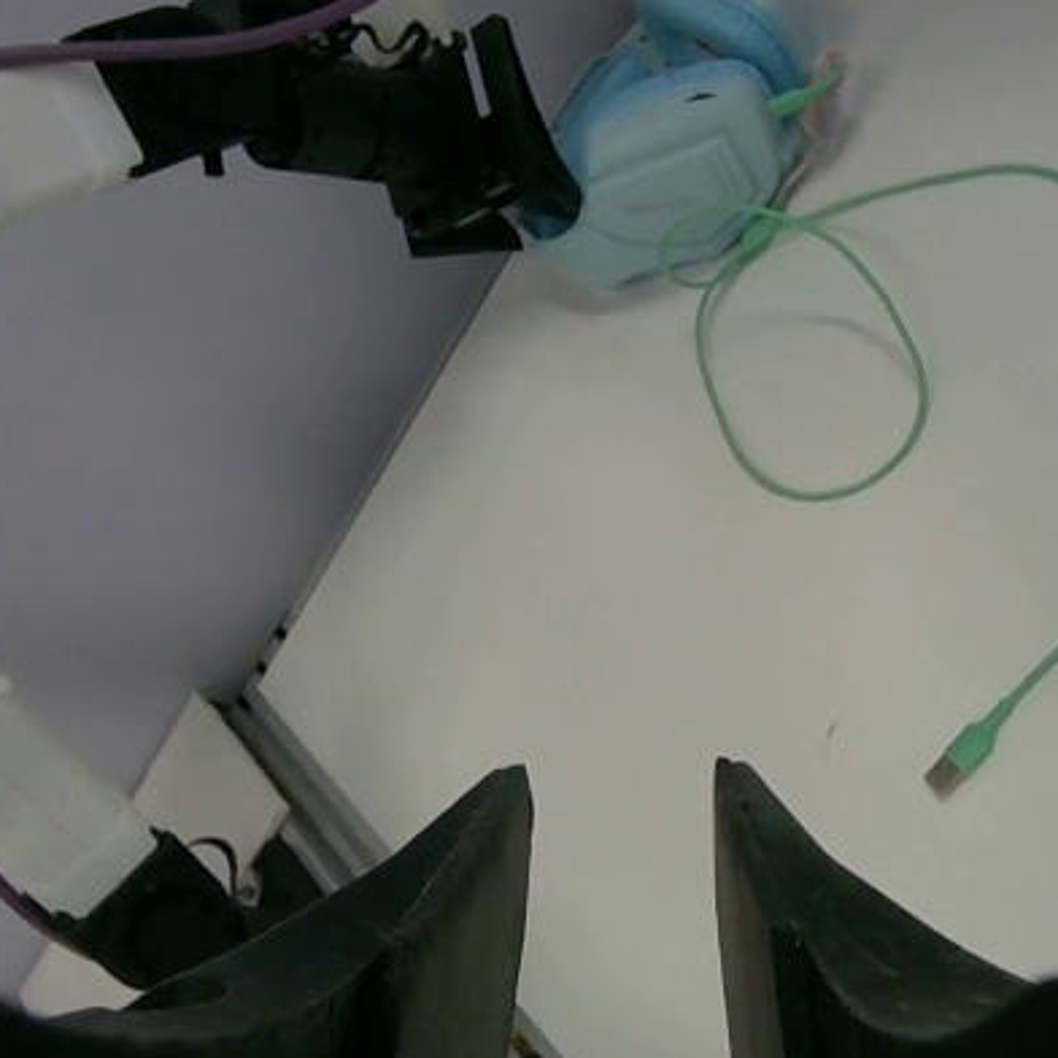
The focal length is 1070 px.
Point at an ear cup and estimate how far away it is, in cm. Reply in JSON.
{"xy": [765, 31], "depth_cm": 51.6}
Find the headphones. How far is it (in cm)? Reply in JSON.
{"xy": [681, 128], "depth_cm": 52.0}
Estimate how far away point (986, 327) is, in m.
0.46
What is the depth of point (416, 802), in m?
0.59
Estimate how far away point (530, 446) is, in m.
0.64
